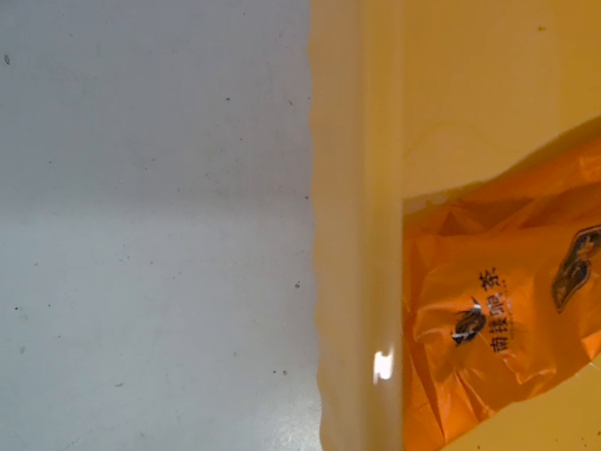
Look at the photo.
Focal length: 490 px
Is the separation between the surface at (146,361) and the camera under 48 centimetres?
yep
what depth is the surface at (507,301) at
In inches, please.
roughly 6.8 inches
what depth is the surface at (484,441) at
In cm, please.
roughly 21.0 centimetres
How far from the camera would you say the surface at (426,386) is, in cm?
roughly 17.7 centimetres
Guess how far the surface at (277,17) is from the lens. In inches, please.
roughly 7.7 inches
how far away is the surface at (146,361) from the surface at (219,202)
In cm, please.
roughly 6.9 centimetres
